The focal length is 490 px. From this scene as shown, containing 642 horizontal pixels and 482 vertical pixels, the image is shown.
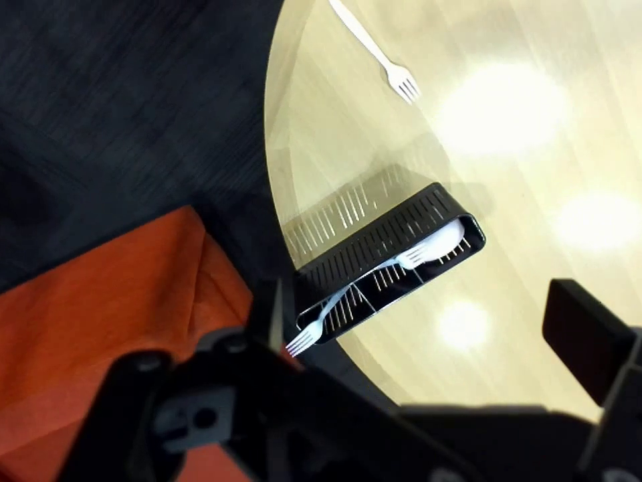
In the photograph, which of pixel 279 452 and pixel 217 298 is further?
pixel 217 298

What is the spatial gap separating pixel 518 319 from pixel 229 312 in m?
0.54

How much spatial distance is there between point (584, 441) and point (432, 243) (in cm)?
54.7

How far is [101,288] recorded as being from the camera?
0.91 m

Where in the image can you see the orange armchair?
[108, 314]

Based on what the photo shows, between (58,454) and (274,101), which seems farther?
(58,454)

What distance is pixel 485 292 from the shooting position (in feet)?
2.58

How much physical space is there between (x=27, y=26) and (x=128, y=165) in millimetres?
343

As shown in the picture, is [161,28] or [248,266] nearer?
[161,28]

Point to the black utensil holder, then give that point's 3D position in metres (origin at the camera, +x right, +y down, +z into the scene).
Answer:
(382,242), at (0.082, 0.002, 0.647)

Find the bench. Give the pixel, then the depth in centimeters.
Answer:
(517, 268), 76.9 centimeters

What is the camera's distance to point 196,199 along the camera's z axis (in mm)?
1252

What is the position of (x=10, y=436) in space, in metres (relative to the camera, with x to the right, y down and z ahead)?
(-0.464, 0.292, 0.732)

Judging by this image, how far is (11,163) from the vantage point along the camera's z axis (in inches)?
44.96

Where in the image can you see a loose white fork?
(370, 46)

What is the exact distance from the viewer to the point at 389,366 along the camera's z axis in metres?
0.83

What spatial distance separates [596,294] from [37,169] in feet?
3.95

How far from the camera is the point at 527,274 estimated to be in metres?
0.78

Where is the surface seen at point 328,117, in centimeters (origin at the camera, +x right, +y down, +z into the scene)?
(0.9, -15.5, 61.8)

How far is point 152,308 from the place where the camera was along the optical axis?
755 millimetres

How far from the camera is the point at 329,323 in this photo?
2.193 ft

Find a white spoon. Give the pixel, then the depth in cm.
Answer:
(449,237), 62.4 cm
